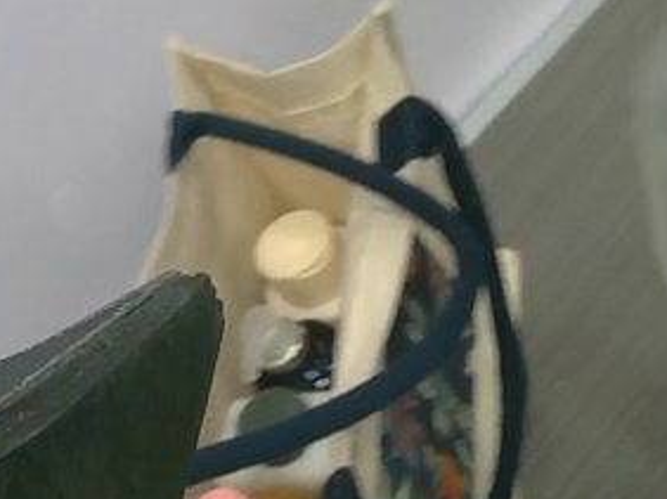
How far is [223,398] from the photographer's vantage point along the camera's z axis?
474mm

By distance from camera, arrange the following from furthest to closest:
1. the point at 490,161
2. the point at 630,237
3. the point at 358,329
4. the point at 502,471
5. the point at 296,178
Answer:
the point at 490,161 > the point at 630,237 > the point at 296,178 > the point at 502,471 > the point at 358,329

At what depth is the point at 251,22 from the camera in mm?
613

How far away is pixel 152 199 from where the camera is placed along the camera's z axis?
63.0 cm

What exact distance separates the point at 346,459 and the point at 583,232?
0.35 m

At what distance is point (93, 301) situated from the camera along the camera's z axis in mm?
639

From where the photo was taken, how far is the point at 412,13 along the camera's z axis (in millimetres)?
690

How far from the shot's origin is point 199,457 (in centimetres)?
34.6

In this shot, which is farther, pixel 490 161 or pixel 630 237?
pixel 490 161

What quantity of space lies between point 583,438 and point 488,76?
33.6 cm

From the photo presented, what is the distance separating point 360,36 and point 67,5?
0.586ft

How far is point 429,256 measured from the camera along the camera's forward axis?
0.41 m

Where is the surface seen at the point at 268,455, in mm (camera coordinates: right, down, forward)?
(-21, 72, 343)

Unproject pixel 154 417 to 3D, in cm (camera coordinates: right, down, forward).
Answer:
(-2.3, 2.2, 13.0)

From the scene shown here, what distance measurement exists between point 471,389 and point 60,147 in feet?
0.94

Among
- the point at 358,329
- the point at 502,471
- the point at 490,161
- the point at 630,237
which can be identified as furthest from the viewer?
the point at 490,161

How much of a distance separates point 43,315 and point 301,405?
0.24 metres

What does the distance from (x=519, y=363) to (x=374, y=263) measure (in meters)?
0.11

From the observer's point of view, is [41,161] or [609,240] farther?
[609,240]

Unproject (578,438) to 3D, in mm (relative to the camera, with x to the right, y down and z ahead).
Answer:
(152, 118, 567)

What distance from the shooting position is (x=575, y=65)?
2.410 ft

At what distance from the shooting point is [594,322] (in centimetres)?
60.4

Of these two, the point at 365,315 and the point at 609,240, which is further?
the point at 609,240
